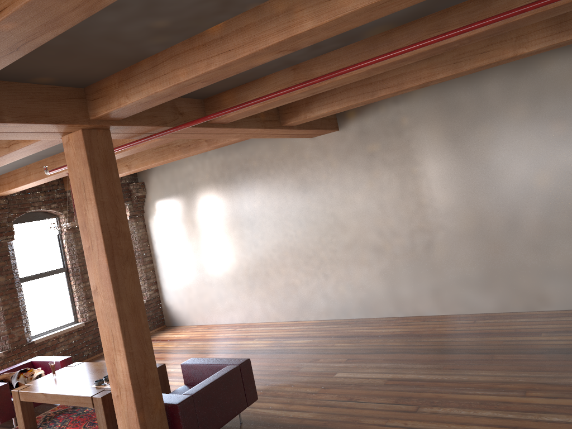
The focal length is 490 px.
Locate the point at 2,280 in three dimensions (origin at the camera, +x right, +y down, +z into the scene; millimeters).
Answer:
(-4582, 1430, 7998)

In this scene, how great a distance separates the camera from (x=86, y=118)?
404 centimetres

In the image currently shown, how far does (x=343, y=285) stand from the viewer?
824cm

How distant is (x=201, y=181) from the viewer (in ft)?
31.8

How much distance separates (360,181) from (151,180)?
15.6ft

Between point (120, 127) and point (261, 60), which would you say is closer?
point (261, 60)

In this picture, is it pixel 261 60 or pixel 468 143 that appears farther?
pixel 468 143

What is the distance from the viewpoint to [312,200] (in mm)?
8401

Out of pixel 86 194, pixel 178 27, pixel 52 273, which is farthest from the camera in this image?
pixel 52 273

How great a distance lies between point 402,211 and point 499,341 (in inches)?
93.1

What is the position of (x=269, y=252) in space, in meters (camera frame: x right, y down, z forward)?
(-0.30, 1.10, 8.98)

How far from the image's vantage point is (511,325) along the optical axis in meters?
6.34

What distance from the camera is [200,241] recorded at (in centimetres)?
984

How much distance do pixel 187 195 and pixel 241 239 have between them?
1533mm

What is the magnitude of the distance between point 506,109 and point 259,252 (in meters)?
4.78

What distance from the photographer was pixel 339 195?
26.7 ft

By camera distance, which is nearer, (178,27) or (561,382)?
(178,27)

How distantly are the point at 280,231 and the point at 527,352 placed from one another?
4.50 meters

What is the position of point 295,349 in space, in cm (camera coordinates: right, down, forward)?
(14, 229, 718)

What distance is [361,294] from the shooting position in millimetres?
8081

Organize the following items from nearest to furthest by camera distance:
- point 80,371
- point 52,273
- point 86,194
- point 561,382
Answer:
point 86,194 → point 561,382 → point 80,371 → point 52,273

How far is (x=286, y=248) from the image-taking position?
877 centimetres

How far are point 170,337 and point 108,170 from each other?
6032mm
